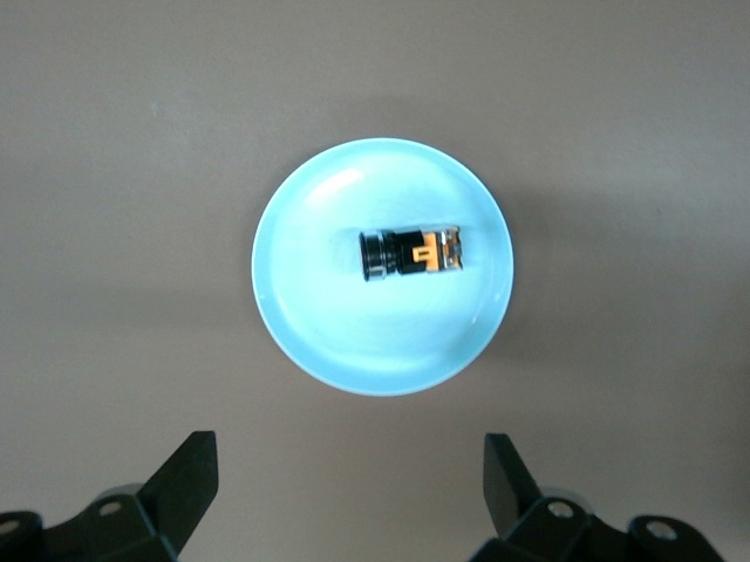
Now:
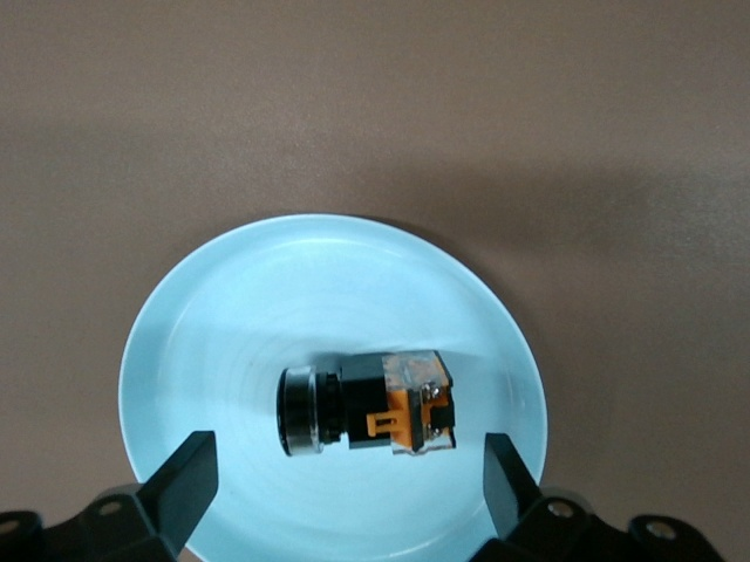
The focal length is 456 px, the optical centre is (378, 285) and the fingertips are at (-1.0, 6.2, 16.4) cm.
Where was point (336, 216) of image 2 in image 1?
[385, 138]
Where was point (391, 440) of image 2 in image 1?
[426, 266]
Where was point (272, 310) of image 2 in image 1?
[345, 204]
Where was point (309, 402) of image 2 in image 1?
[380, 247]
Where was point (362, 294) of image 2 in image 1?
[400, 191]
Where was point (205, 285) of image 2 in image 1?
[305, 188]
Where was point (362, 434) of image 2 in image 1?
[410, 261]
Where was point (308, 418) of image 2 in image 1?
[380, 257]
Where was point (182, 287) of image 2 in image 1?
[292, 190]
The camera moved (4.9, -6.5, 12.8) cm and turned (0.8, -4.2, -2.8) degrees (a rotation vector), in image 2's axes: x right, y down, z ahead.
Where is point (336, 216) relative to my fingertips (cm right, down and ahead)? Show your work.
Same point in image 1: (385, 138)
Lens distortion: small
Corrected for the turn = (385, 138) rotated by (-0.8, 4.2, 2.8) degrees = (425, 146)
Disparity in x = 425 - 336 = 89 px
Pixels from centre = 425 - 378 = 47 px
Depth = (focal length * move right - pixels from centre * move ahead) / disparity = (456 * 4.9 - 47 * 12.8) / 89 = (2234.4 - 601.6) / 89 = 1632.8 / 89 = 18.3 cm
Right of the camera = (x - centre x) * depth / focal length = (336 - 378) * 18.3 / 456 = -1.7 cm
Down from the camera = (y - centre y) * depth / focal length = (216 - 285) * 18.3 / 456 = -2.8 cm
Offset = (right, down, depth) - fingertips = (-1.7, -2.8, 18.3) - (-1.0, 6.2, 16.4) = (-0.7, -9.0, 1.9) cm
Would closing now pinch that exact spot? no
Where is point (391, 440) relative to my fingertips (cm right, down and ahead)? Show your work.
Same point in image 1: (426, 266)
Lens distortion: small
Corrected for the turn = (426, 266) rotated by (-0.8, 4.2, 2.8) degrees = (461, 275)
Disparity in y = 275 - 440 = -165 px
Pixels from centre = 275 - 285 = -10 px
Depth = (focal length * move down - pixels from centre * move ahead) / disparity = (456 * (-6.5) - (-10) * 12.8) / (-165) = (-2964 - (-128)) / (-165) = -2836 / (-165) = 17.2 cm
Right of the camera = (x - centre x) * depth / focal length = (391 - 378) * 17.2 / 456 = 0.5 cm
Down from the camera = (y - centre y) * depth / focal length = (440 - 285) * 17.2 / 456 = 5.8 cm
Offset = (right, down, depth) - fingertips = (0.5, 5.8, 17.2) - (-1.0, 6.2, 16.4) = (1.5, -0.4, 0.8) cm
Would closing now pinch that exact spot? maybe
